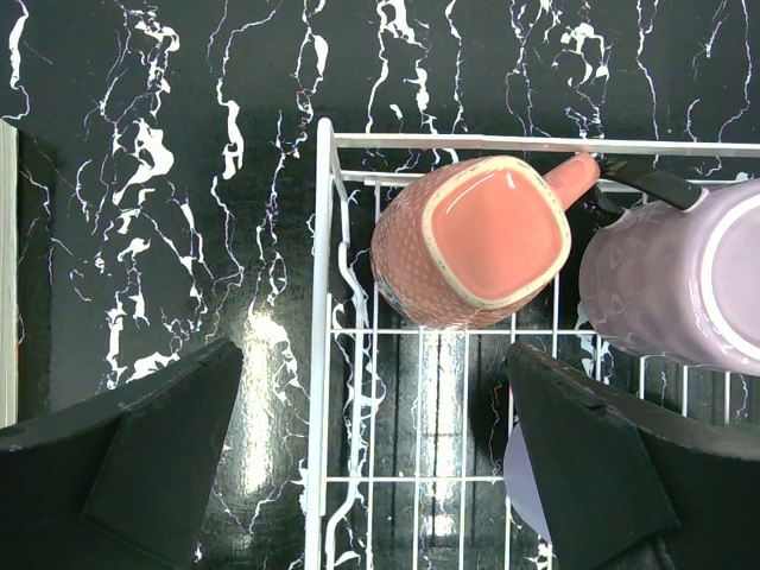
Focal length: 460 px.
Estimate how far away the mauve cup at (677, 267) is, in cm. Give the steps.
True span ≈ 7.9 cm
Endpoints: (665, 356), (689, 184)
Span in the image = √((689 − 665)² + (356 − 184)²) = 174 px
Depth = focal length × true span / span in the image = 460 × 7.9 / 174 = 20.9 cm
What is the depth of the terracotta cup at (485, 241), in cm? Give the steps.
True span ≈ 6.1 cm
Endpoints: (483, 158), (488, 323)
Span in the image = √((488 − 483)² + (323 − 158)²) = 165 px
Depth = focal length × true span / span in the image = 460 × 6.1 / 165 = 17.0 cm
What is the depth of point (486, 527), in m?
0.308
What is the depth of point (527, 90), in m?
0.315
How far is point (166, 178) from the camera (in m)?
0.302
